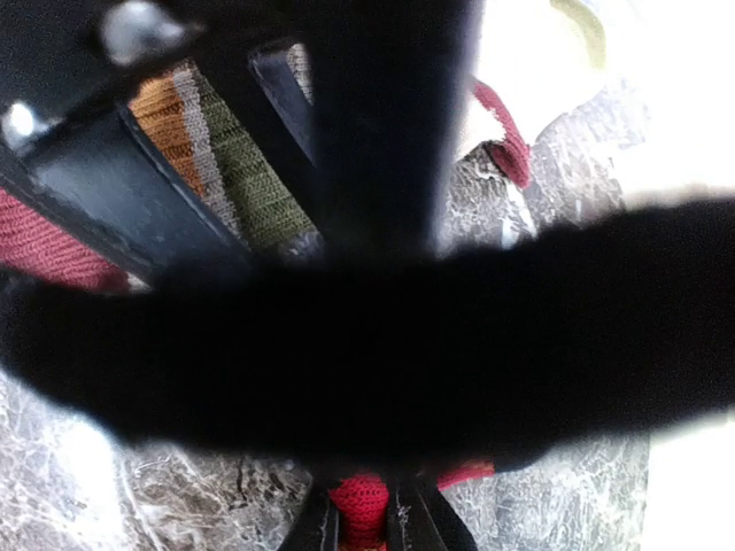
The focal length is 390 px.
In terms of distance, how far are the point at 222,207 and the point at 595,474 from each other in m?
0.20

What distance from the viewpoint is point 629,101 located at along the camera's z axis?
0.604 ft

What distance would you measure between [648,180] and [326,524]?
0.24 meters

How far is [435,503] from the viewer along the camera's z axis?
0.07m

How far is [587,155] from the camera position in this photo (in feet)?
0.52

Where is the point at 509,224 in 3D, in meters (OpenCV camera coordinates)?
(0.054, -0.018, 0.133)

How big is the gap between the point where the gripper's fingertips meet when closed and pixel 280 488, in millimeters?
23

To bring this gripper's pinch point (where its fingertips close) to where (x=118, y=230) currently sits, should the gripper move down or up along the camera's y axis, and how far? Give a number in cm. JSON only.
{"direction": "up", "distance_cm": 5.7}

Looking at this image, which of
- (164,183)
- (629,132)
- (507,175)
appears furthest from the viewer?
(629,132)

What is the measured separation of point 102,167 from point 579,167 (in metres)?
0.18

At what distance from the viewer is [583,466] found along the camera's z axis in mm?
149

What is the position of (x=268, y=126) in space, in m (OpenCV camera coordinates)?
(-0.017, -0.029, 0.072)

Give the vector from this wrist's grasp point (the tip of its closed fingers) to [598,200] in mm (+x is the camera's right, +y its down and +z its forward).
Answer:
(113, -87, 65)

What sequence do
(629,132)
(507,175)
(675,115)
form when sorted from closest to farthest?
(507,175)
(629,132)
(675,115)

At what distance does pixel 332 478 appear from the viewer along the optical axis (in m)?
0.07

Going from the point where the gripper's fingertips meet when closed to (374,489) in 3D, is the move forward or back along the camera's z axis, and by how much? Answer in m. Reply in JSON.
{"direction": "back", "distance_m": 0.022}

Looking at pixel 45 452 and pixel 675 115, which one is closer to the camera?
pixel 45 452

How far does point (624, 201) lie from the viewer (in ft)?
0.55

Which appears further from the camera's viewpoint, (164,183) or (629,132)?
(629,132)

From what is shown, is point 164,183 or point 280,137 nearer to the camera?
point 164,183

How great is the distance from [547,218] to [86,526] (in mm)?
187

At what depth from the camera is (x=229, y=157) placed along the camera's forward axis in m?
0.09

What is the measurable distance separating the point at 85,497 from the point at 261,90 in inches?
4.27

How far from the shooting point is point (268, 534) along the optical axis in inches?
3.69

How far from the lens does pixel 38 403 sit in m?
0.07

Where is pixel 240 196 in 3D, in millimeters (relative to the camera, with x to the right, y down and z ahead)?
(-29, -19, 92)

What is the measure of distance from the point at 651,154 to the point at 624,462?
0.18 metres
